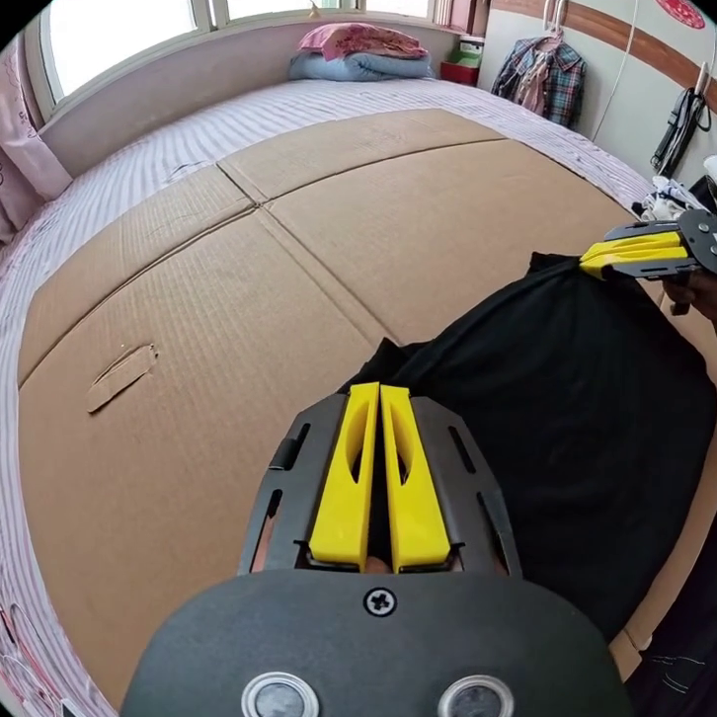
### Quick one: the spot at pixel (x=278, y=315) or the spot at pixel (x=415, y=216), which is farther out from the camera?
The spot at pixel (x=415, y=216).

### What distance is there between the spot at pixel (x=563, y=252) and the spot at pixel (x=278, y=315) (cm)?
58.0 centimeters.

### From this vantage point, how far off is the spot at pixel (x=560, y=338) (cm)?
34.7 centimeters.

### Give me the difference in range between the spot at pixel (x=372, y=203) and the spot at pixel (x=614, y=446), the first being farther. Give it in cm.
27.0 centimeters.

